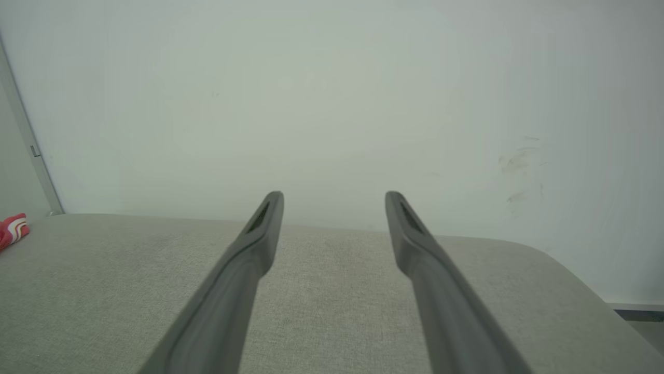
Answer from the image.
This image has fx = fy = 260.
[request] How far into the scene is pixel x=109, y=187, counting from the camera?
[A] 60 inches
[B] 30 inches
[reply] [B] 30 inches
[request] What's the depth of pixel x=597, y=154 in this frame?
[A] 32 inches
[B] 15 inches
[C] 48 inches
[D] 22 inches
[reply] [D] 22 inches
[request] Given pixel x=519, y=50 and pixel x=80, y=36, return the one farther from the camera.
[A] pixel x=80, y=36
[B] pixel x=519, y=50
[reply] [A] pixel x=80, y=36
[request] Taking depth into account, what's the distance between pixel x=478, y=51 and pixel x=109, y=187?
[A] 42 inches
[B] 71 inches
[reply] [A] 42 inches
[request] How far is pixel x=478, y=51 from me, looking through this camera?
[A] 21 inches
[B] 12 inches
[reply] [A] 21 inches
[request] Which one is closer up, pixel x=382, y=42 or pixel x=468, y=247?
[A] pixel x=382, y=42
[B] pixel x=468, y=247
[reply] [B] pixel x=468, y=247
[request] Could you work out the distance between pixel x=382, y=42 and pixel x=519, y=50?
[A] 5 inches
[B] 11 inches
[C] 23 inches
[reply] [B] 11 inches
[request] How long would a straight line from pixel x=468, y=247 to pixel x=80, y=36 be?
[A] 154 inches
[B] 64 inches
[C] 41 inches
[D] 99 inches
[reply] [C] 41 inches
